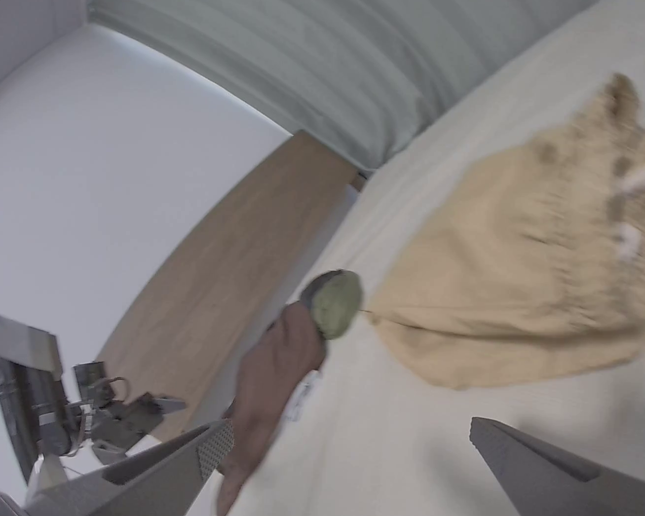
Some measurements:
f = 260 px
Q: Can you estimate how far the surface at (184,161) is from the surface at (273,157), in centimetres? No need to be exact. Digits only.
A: 42
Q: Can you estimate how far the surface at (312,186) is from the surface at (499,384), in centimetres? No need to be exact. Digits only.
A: 120
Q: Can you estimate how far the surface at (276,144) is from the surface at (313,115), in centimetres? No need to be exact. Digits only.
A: 25
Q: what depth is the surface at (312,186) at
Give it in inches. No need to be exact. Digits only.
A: 49
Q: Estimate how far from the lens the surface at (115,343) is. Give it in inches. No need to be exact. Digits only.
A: 29
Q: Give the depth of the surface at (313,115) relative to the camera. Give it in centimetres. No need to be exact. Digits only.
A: 128
